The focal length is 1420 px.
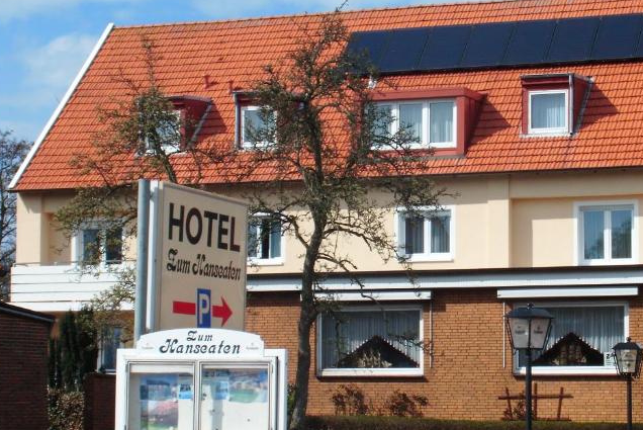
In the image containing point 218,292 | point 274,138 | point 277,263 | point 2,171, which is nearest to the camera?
point 218,292

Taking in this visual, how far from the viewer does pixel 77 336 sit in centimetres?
3400

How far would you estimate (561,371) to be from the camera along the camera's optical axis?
95.9 ft

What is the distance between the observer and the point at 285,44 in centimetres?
3901

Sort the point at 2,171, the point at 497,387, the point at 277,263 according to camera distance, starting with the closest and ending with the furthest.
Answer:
the point at 497,387 → the point at 277,263 → the point at 2,171

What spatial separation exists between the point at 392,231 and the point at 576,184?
4.60m

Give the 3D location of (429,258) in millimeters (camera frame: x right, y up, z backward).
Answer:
(2548, -1028, -33476)

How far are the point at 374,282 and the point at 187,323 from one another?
16496 millimetres

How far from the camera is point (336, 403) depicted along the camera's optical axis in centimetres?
3071

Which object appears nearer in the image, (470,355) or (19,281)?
(470,355)

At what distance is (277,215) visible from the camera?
24.2 metres

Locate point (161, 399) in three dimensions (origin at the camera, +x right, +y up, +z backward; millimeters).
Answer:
(-1504, -1727, -13320)

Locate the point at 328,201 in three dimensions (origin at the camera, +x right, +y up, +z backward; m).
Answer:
(0.11, 0.22, -24.02)

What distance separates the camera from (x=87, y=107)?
1536 inches

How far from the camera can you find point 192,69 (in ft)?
129

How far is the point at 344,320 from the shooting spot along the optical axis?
26.8 m

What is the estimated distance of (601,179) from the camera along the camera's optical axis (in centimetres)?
3221

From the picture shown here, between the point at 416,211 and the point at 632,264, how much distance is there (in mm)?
6347

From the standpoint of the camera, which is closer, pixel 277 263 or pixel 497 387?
pixel 497 387

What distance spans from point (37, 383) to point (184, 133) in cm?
612

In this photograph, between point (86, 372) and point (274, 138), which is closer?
point (274, 138)

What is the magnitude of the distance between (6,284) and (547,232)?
31.5 metres

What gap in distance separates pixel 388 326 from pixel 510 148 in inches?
219
